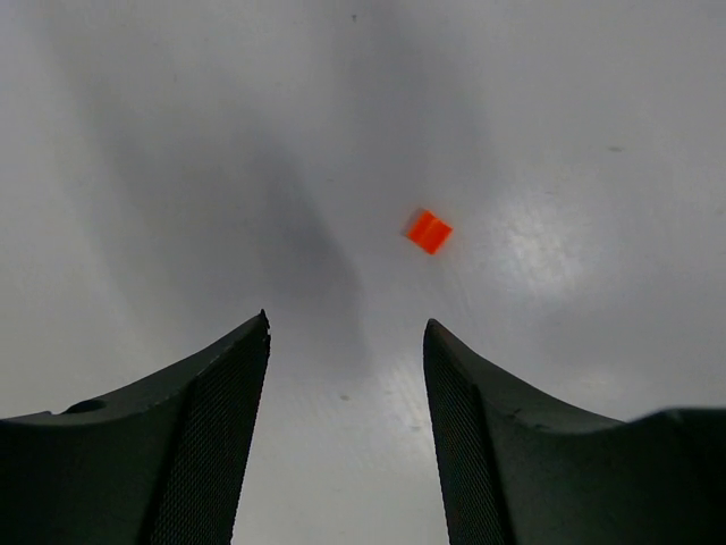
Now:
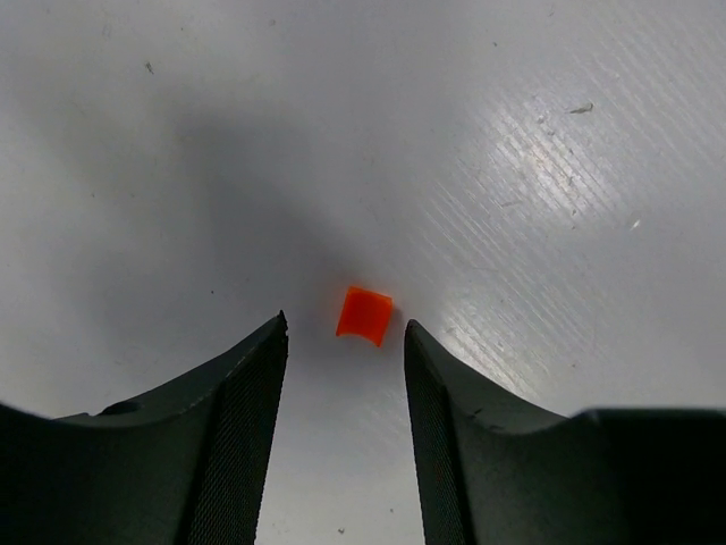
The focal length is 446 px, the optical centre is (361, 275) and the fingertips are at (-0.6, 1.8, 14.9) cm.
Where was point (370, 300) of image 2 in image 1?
[433, 219]
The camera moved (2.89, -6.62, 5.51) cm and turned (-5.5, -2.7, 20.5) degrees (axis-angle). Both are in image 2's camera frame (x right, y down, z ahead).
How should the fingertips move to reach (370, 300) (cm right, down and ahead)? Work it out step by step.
In image 1: (433, 219)
Lens distortion: small
Without the rotation = (433, 219) rotated by (5.5, 2.7, -20.5) degrees = (423, 149)
Disparity in y = 149 - 300 = -151 px
Pixels from centre = 149 - 275 = -126 px
Depth = (focal length * move down - pixels from centre * move ahead) / disparity = (446 * (-6.62) - (-126) * 5.51) / (-151) = (-2952.52 - (-694.26)) / (-151) = -2258.26 / (-151) = 15.0 cm
Right of the camera = (x - centre x) * depth / focal length = (370 - 361) * 15.0 / 446 = 0.3 cm
Down from the camera = (y - centre y) * depth / focal length = (300 - 275) * 15.0 / 446 = 0.8 cm
Offset = (right, down, depth) - fingertips = (0.3, 0.8, 15.0) - (-0.6, 1.8, 14.9) = (0.9, -1.0, 0.1) cm
Would closing now pinch that exact spot? maybe
